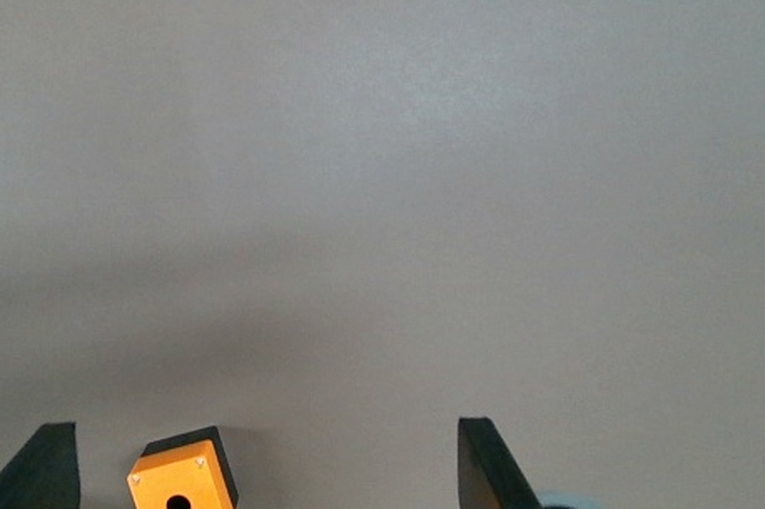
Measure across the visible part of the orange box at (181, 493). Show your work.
Physical size ~ 8.5 cm
Edge pixels: (135, 508), (231, 478)
Size in pixels = sqrt((231 - 135)**2 + (508 - 478)**2) = 101 px
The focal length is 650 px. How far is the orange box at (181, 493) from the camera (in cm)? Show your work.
Depth = focal length * physical size / size in pixels = 650 * 8.5 / 101 = 54.7 cm
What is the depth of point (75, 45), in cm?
58.5
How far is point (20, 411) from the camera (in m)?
0.610
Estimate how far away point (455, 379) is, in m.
0.601
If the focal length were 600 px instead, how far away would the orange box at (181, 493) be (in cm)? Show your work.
Depth = focal length * physical size / size in pixels = 600 * 8.5 / 101 = 50.5 cm
